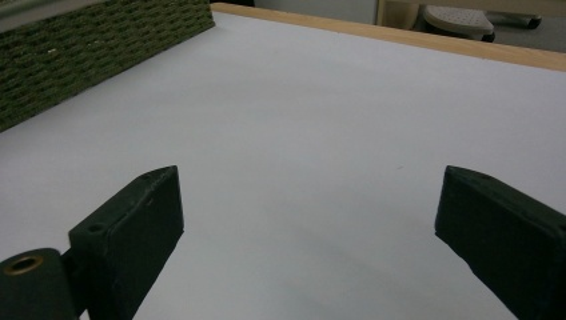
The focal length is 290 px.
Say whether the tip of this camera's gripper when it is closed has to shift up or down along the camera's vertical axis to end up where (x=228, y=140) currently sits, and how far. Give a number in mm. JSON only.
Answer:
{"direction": "up", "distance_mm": 26}

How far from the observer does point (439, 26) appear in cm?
161.4

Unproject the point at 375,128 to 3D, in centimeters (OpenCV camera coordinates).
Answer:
(9.0, -3.0, 28.1)

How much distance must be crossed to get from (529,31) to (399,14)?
30.26 inches

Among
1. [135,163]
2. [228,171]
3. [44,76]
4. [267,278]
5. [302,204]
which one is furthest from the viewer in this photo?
[44,76]

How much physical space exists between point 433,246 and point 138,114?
0.335 meters

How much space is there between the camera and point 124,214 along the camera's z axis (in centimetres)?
6.9

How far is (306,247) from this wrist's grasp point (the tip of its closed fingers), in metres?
0.104

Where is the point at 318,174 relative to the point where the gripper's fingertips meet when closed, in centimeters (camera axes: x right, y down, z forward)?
(2.2, 0.6, 13.5)

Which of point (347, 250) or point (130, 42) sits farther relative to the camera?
point (130, 42)

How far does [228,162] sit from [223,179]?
0.021m

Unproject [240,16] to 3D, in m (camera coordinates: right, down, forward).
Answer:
(-0.080, -0.275, 0.555)

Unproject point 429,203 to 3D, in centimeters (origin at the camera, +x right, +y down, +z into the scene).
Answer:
(10.9, 3.2, 21.4)

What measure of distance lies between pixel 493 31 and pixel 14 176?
1.991 metres

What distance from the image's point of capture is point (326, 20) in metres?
0.541

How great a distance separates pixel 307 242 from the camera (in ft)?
0.669

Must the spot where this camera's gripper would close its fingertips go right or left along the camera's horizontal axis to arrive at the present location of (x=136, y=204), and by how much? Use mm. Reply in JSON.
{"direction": "left", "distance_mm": 46}

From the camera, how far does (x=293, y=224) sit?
21.5cm

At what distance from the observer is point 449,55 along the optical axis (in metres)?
0.362

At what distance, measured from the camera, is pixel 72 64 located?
1.242 ft

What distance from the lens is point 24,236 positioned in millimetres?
235

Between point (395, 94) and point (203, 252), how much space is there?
25.3 cm

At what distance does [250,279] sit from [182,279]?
0.047 metres

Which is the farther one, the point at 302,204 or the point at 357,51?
the point at 357,51

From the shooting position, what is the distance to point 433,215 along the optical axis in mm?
207

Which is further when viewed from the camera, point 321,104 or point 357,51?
point 357,51

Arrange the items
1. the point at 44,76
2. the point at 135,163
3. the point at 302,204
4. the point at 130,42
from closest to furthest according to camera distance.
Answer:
the point at 302,204
the point at 135,163
the point at 44,76
the point at 130,42
